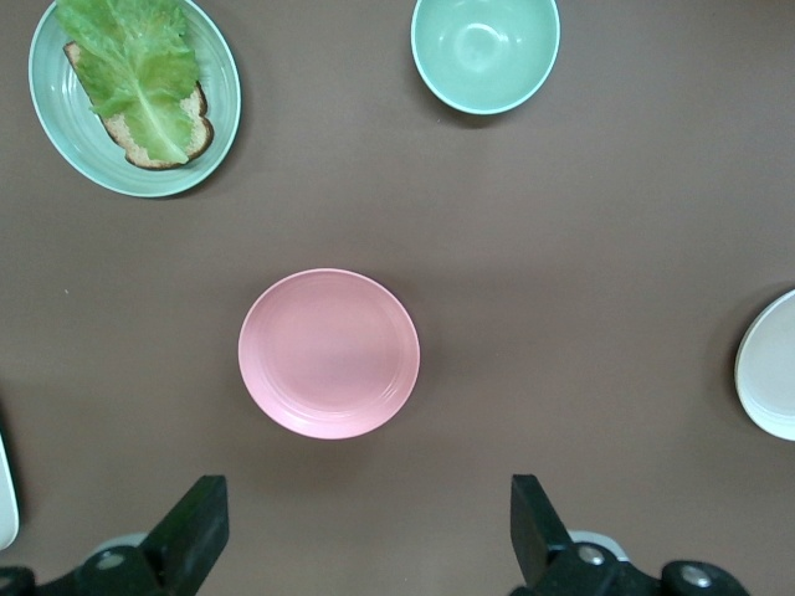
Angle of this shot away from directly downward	13 deg
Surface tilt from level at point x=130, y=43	9 deg
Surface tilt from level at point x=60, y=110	22 deg
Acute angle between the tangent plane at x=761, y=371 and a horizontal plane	12 deg
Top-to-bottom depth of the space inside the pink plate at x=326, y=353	2cm
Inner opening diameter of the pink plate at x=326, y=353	19cm
